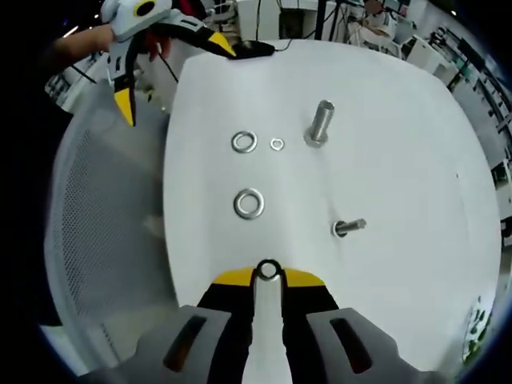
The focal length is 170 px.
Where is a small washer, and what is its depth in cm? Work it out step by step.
Pixel: (242, 150)
Edge pixels: (231, 142), (257, 142)
Span in pixels = 257 - 231 = 26 px
Real span: about 3.6 cm
Distance = focal length * real span / span in pixels = 170 * 3.6 / 26 = 23.5 cm
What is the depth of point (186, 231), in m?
0.195
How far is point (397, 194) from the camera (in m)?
0.191
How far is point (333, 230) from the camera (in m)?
0.176
